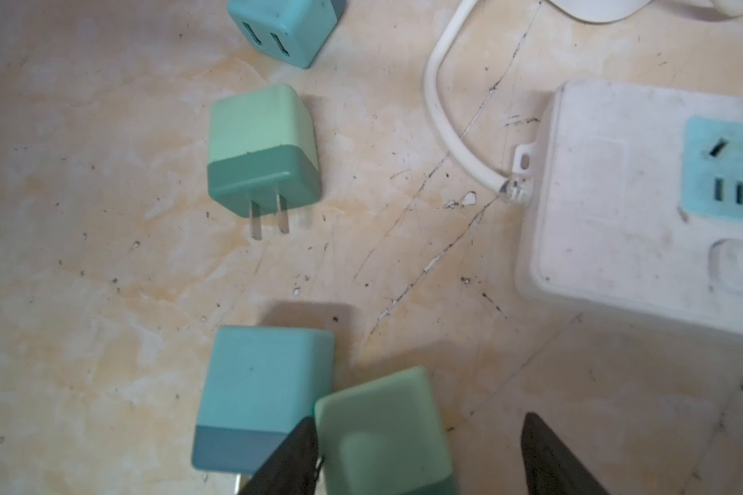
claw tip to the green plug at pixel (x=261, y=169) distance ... 11.0 cm
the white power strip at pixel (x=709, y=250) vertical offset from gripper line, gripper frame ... up: 4.8 cm
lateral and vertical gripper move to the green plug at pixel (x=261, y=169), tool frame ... left: 6.1 cm and up: 6.4 cm
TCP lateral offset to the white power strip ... right: 9.4 cm
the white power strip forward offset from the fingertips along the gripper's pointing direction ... 2.5 cm
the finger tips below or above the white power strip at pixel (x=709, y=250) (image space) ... below
